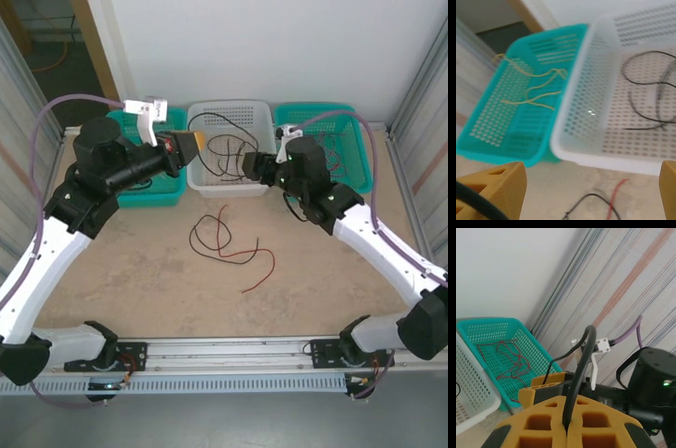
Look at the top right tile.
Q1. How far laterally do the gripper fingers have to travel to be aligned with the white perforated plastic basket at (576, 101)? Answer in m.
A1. 0.032 m to the left or so.

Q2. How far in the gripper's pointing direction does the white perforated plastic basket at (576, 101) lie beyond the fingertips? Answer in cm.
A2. 28.4 cm more.

